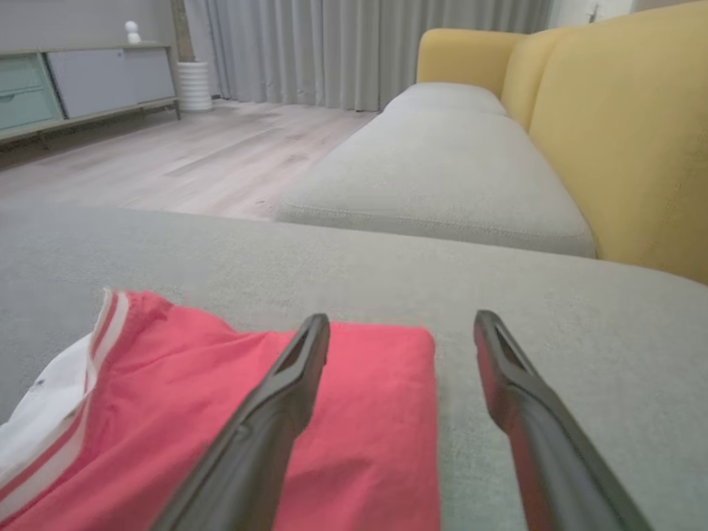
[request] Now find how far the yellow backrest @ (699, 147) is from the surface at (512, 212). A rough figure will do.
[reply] About 25 cm, straight-line.
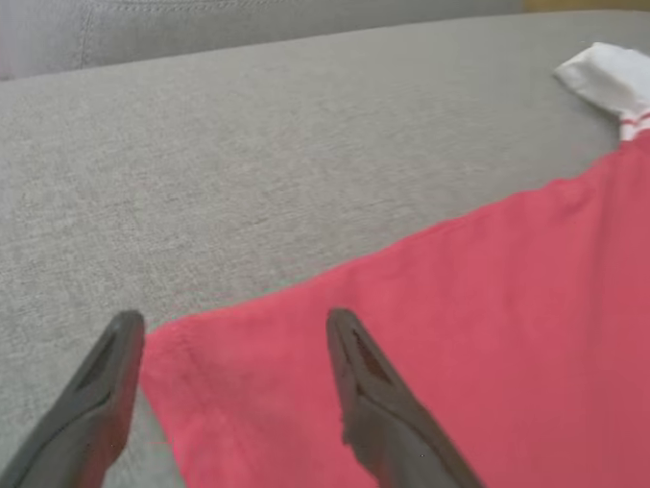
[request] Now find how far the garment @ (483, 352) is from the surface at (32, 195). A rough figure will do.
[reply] About 17 cm, straight-line.
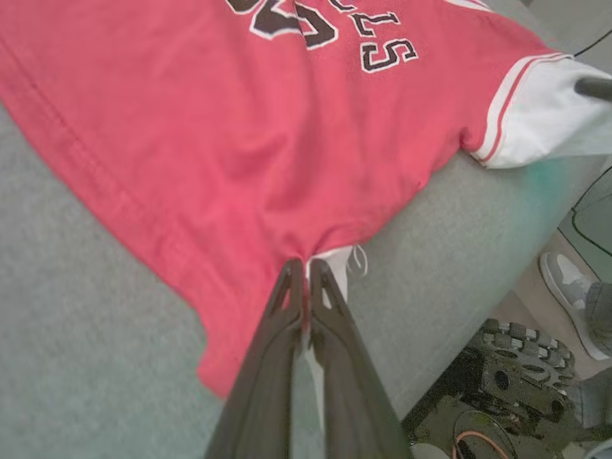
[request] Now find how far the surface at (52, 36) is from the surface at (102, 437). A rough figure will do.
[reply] About 19 cm, straight-line.
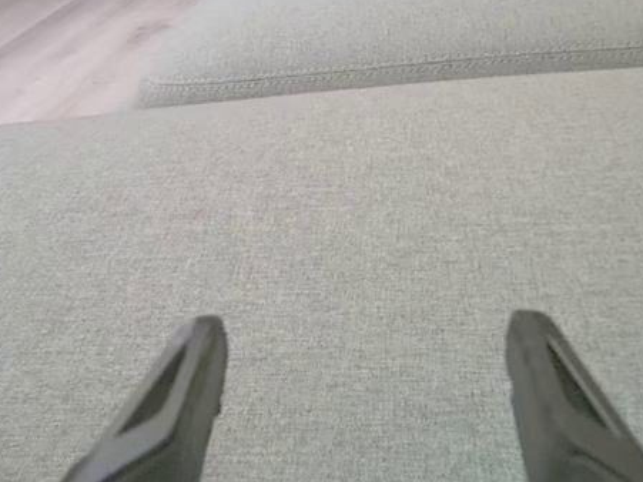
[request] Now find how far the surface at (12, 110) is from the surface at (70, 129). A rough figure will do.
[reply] About 138 cm, straight-line.
